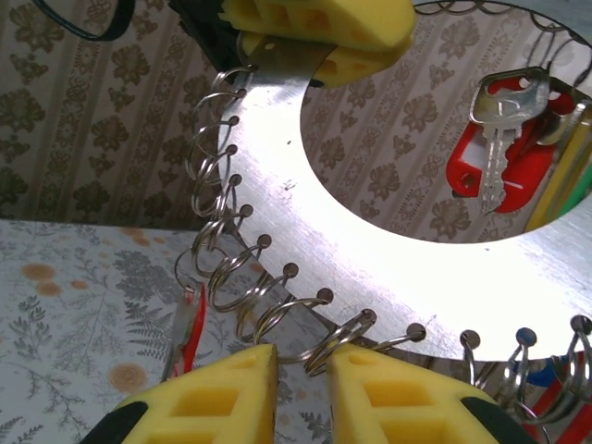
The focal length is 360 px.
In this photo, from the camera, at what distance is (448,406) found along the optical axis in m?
0.06

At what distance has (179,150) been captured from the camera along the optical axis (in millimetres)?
799

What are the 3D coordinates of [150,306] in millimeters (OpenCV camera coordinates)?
(-219, 125, 530)

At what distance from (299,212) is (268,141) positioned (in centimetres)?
2.7

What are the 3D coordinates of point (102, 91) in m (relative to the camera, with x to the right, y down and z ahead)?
(-0.352, -0.234, 0.641)

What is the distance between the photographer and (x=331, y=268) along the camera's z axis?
0.09m

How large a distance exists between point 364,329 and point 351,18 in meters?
0.09

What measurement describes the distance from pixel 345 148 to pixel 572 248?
0.69 meters

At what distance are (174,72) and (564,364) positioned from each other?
77.1 cm

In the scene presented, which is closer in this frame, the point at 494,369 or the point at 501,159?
the point at 494,369

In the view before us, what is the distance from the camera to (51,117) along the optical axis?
0.61m

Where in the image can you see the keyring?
(343,336)

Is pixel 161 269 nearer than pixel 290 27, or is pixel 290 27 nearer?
pixel 290 27

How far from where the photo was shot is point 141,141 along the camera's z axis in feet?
2.40

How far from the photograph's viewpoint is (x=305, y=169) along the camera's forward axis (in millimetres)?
105

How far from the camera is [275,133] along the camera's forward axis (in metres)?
0.11

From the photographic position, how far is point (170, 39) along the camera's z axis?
67.3 centimetres

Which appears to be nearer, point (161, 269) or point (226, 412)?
point (226, 412)
